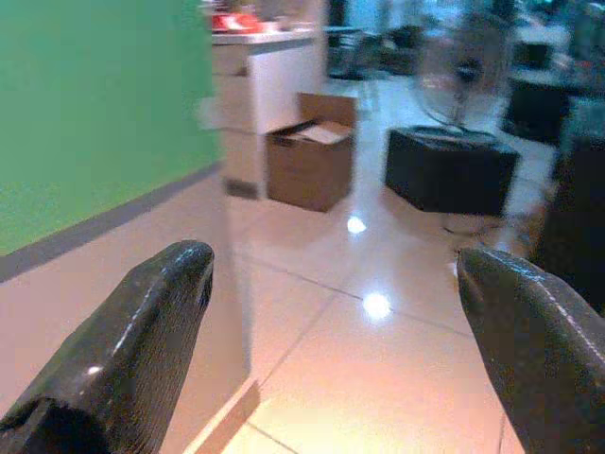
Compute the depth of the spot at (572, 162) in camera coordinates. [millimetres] 928 millimetres
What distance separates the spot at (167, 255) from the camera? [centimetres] 8.3 centimetres
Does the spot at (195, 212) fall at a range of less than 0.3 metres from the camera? No
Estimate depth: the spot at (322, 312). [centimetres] 113.7 centimetres
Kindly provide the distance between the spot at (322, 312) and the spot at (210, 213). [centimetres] 64.0 centimetres
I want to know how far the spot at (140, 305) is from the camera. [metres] 0.067 metres
